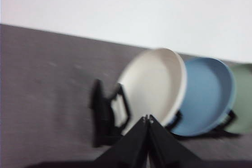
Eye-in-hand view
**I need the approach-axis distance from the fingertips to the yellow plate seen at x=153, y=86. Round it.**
Approx. 31 centimeters.

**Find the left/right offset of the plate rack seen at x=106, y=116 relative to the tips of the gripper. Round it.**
8 centimeters left.

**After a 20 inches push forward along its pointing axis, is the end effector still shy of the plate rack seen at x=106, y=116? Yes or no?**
No.

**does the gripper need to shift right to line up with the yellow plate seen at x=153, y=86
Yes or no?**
Yes.

